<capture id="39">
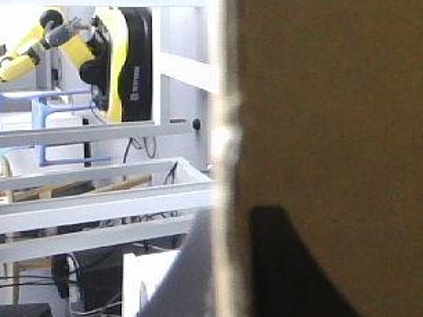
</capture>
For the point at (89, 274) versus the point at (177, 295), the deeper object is the point at (89, 274).
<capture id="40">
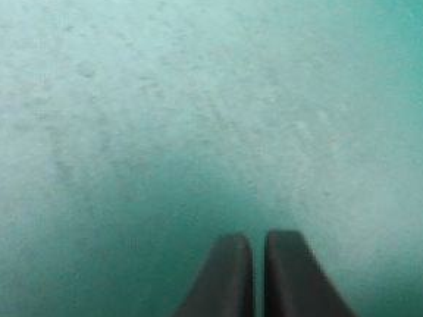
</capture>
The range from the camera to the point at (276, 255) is 11 centimetres.
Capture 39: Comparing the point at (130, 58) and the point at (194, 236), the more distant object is the point at (130, 58).
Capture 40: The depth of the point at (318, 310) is 9 centimetres.
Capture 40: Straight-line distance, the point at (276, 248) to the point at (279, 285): 1 centimetre.
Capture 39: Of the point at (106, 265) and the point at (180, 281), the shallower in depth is the point at (180, 281).
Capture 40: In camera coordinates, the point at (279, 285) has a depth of 10 centimetres.
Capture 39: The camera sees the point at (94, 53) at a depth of 340 centimetres.
